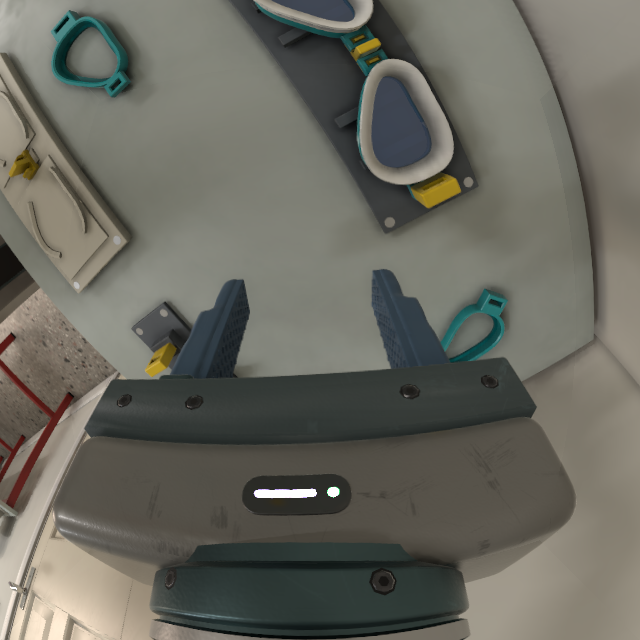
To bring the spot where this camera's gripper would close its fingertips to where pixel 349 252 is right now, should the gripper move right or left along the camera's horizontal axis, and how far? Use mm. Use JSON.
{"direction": "right", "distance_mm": 24}

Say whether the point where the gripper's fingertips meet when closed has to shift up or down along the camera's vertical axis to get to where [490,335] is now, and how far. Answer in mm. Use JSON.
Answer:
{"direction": "down", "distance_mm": 27}

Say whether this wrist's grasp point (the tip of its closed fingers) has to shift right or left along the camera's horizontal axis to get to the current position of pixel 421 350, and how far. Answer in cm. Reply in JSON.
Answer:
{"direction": "right", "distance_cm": 3.8}

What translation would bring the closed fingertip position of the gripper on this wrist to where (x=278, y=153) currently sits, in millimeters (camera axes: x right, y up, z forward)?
(-18, 80, 4)

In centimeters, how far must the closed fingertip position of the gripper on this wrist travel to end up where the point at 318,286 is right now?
5.3

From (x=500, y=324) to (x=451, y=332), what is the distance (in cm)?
4.1

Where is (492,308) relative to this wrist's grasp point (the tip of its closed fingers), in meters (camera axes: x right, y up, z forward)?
(0.131, -0.006, 0.051)

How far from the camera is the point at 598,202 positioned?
0.584 ft

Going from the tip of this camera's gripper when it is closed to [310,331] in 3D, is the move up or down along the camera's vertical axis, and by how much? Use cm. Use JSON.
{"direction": "down", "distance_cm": 2.3}

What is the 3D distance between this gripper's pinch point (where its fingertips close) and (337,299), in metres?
0.060

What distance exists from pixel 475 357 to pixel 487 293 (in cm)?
5.8

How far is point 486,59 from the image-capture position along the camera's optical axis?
5.12 inches

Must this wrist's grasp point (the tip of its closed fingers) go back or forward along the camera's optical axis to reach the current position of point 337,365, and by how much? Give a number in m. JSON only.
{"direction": "forward", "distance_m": 0.090}

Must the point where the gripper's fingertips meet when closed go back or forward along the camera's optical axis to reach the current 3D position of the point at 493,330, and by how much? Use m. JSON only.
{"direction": "forward", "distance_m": 0.071}

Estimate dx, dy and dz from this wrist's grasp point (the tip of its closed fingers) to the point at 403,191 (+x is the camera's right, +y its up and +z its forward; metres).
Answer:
(0.054, 0.061, 0.013)

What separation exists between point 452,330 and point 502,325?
0.138 feet

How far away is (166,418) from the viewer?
67 millimetres

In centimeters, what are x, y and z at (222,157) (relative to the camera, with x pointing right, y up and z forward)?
(-5.6, 9.4, 16.7)

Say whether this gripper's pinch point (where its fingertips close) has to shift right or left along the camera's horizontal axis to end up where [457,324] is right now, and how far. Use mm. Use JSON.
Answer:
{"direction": "right", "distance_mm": 106}

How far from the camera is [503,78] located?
13.5 cm
